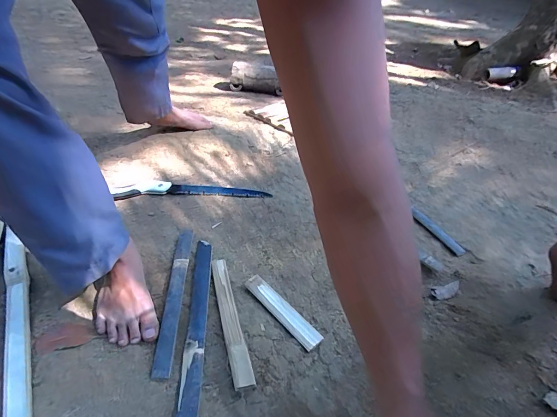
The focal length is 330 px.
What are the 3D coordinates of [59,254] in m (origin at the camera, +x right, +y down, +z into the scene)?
(-0.339, 0.071, 0.505)

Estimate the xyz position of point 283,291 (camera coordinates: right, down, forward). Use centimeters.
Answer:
(0.9, 17.5, 70.4)

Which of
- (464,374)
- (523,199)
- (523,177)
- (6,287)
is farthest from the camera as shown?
(523,177)

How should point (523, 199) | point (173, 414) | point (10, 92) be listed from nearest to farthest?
point (10, 92) → point (173, 414) → point (523, 199)

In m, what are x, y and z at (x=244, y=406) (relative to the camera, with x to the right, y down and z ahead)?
(-0.055, 0.312, 0.523)

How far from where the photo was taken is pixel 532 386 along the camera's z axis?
58.5cm

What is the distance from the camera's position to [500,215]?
37.63 inches

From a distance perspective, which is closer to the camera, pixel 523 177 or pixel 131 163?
pixel 131 163

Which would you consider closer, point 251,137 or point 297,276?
point 297,276

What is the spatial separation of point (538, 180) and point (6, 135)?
4.622 ft

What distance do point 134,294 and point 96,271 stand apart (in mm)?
84

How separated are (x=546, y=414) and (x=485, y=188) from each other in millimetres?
707

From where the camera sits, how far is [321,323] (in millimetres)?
649

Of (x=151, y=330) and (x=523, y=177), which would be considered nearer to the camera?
(x=151, y=330)

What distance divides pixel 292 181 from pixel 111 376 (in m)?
0.681

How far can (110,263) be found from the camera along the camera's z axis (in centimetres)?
60.2

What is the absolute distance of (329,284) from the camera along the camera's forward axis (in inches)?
28.69

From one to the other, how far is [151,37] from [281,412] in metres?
0.818

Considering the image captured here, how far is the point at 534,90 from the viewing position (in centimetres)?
206.6

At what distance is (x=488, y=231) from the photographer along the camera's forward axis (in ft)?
2.921

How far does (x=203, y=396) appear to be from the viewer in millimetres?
524

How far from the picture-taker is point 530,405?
0.561m

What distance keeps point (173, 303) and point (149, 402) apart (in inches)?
6.97
